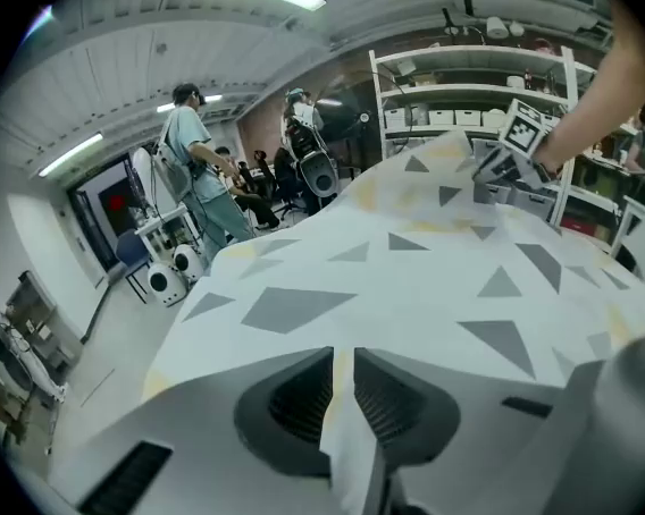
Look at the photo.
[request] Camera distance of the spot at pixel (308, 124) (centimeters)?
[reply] 146.6
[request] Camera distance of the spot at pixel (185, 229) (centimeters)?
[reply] 280.7
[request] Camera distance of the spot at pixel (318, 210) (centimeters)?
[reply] 207.8
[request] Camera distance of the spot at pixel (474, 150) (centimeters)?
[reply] 109.1
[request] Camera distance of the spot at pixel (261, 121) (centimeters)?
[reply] 352.7
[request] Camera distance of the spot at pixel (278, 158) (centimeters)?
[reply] 243.1
